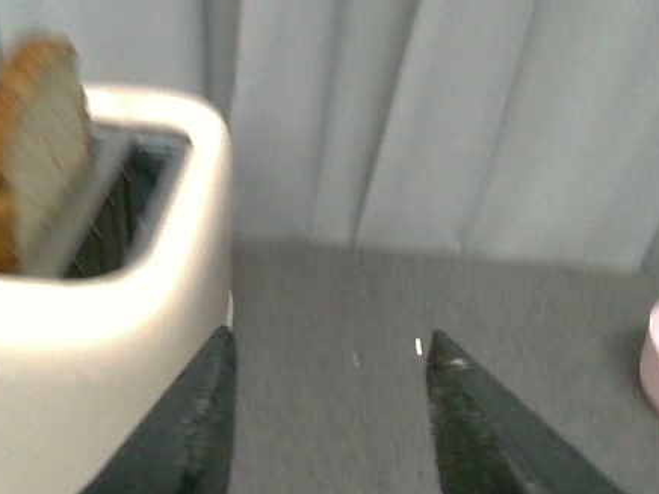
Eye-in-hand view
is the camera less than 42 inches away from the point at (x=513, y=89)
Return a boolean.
True

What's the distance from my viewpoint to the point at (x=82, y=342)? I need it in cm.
21.6 centimeters

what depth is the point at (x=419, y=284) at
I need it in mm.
533 millimeters

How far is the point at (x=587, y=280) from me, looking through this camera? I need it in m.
0.577 meters

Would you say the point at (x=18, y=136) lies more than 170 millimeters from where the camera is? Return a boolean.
True

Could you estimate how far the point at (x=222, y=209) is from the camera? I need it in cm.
31.7 centimeters

